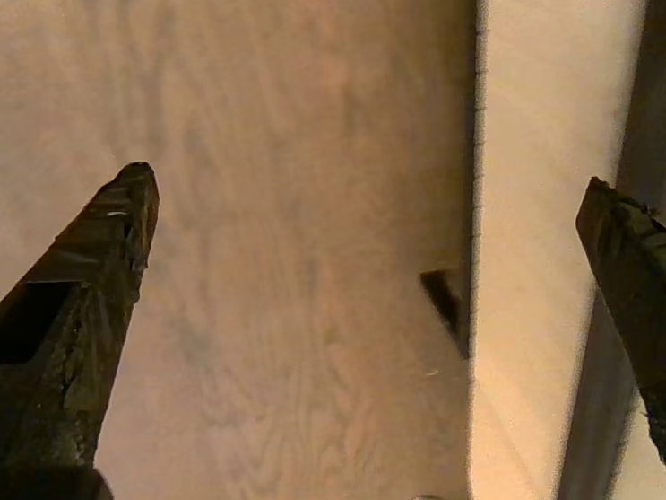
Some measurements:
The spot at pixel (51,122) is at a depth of 0.39 m.
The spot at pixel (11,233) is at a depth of 0.42 m.
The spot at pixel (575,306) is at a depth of 0.27 m.
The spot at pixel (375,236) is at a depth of 0.50 m.
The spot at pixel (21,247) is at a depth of 0.43 m.
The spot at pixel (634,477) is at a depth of 0.24 m.
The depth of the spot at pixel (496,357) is 0.38 m.
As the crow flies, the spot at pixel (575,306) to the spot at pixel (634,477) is 0.07 m.
